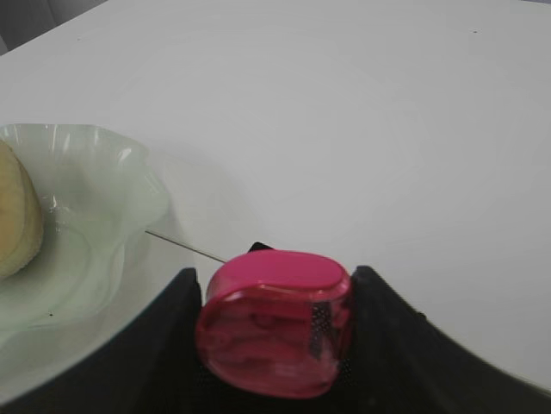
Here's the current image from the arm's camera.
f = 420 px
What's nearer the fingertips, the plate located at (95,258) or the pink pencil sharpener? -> Of the two candidates, the plate and the pink pencil sharpener, the one nearest the TCP is the pink pencil sharpener.
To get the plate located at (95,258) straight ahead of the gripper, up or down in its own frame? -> For pointing at the plate located at (95,258), the required vertical shift in the tool frame is down.
